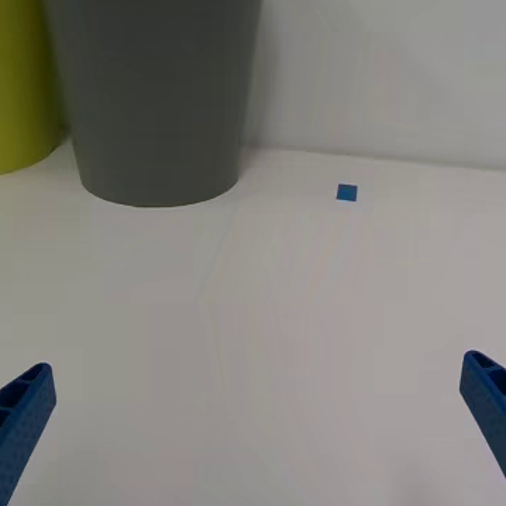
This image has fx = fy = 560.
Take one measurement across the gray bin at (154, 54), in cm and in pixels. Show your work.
Actual size ≈ 16.3 cm
Edge pixels: (57, 58), (250, 70)
Size in the image = √((250 − 57)² + (70 − 58)²) = 193 px
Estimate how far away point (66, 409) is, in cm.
28.2
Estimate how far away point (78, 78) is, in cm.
45.2
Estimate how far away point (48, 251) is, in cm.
41.9
